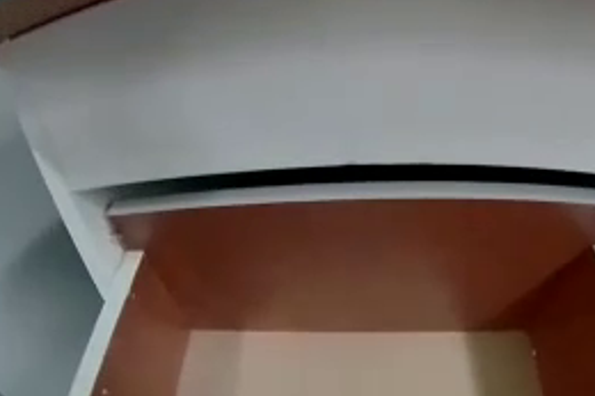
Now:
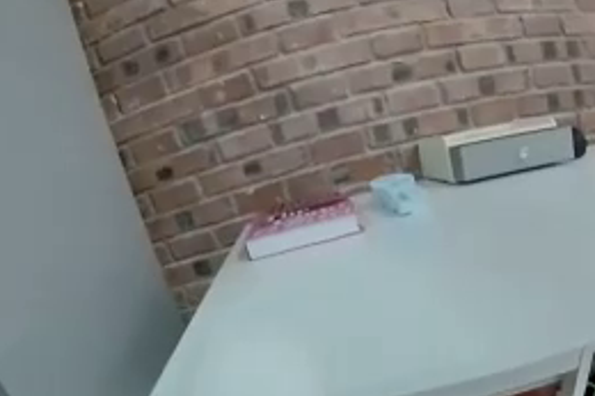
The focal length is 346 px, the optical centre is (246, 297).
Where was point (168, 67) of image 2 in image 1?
out of view
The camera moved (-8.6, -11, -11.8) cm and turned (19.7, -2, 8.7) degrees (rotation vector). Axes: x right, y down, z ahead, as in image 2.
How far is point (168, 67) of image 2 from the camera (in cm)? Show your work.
Same point in image 1: out of view, so can't triangulate
Estimated depth ≈ 63.7 cm
